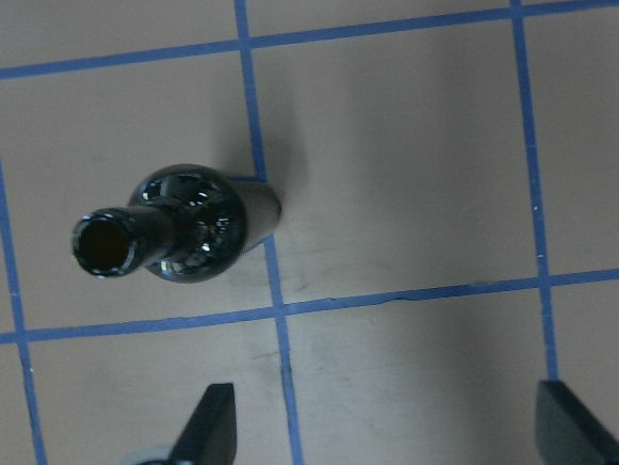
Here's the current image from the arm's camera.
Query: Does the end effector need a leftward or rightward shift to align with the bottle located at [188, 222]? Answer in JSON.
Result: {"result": "left"}
